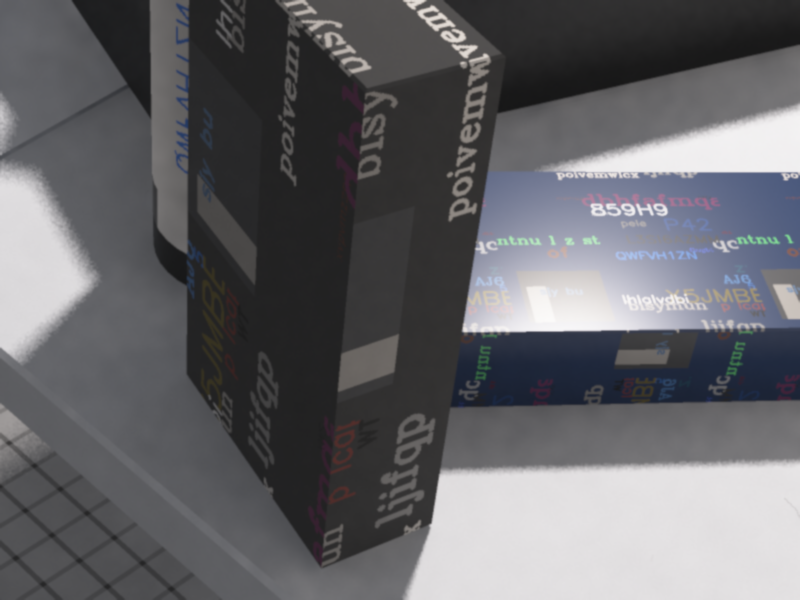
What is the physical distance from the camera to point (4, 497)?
1.343 metres

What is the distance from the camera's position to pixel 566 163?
650 mm

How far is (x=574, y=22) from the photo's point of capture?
657 millimetres

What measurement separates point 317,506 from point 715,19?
336 millimetres

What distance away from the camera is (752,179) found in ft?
1.948

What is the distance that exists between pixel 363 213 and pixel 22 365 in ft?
0.620

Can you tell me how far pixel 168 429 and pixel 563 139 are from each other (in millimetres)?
232

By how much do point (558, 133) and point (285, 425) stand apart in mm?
244

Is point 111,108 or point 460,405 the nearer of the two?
point 460,405

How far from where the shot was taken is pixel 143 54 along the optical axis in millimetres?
630

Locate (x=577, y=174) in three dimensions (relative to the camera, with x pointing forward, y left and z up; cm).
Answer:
(58.6, -6.5, 4.6)

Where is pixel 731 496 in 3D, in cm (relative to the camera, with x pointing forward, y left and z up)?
(51.7, -10.8, -6.4)

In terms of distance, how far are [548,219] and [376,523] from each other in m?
0.141

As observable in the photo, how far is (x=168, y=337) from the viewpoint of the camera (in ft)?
1.804

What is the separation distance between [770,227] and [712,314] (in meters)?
0.058

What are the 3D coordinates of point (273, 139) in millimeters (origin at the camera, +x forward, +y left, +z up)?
(419, 33, 42)

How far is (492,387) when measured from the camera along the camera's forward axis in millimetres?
531

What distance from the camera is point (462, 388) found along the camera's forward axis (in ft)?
1.739

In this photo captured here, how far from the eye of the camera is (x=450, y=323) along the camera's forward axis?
438 millimetres

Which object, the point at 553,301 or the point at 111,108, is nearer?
the point at 553,301
